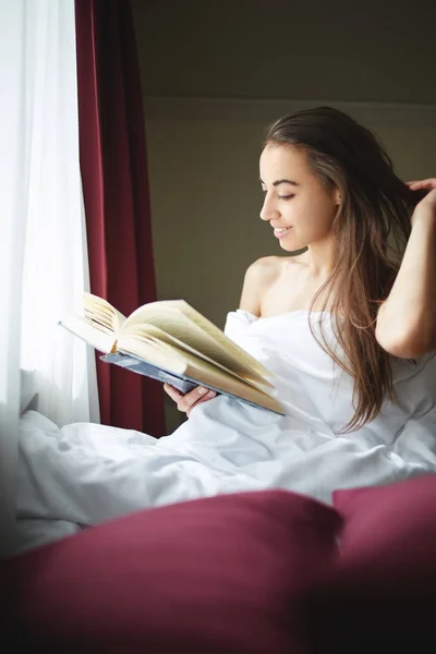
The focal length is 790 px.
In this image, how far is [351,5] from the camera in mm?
3502

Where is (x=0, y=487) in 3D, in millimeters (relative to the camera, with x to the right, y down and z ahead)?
(-262, 194, 947)

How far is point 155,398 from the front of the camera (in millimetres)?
2641

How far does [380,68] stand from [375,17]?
0.78ft

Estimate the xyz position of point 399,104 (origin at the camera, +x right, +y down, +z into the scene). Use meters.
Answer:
(0.87, -1.07, 3.78)

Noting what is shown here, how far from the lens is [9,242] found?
42.2 inches

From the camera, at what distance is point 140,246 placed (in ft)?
8.36

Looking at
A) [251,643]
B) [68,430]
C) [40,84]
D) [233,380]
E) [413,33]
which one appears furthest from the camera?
[413,33]

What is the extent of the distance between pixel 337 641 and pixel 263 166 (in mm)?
1156

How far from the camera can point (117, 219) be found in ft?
7.83

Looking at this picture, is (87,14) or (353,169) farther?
(87,14)

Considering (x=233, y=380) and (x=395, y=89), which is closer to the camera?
(x=233, y=380)

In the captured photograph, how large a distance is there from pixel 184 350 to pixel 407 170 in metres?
3.04

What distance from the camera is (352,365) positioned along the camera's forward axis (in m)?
1.37

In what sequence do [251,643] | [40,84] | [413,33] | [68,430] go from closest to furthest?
[251,643] < [68,430] < [40,84] < [413,33]

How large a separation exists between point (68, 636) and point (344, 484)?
0.67 meters

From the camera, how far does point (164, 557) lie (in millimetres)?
550

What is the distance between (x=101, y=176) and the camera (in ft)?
6.91

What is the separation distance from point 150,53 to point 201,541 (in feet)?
10.8

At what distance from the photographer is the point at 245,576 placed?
0.54 metres

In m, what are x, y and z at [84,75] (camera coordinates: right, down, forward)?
(-0.36, -0.68, 2.13)

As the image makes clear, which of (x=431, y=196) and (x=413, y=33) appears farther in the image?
(x=413, y=33)

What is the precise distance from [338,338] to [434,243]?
0.77ft
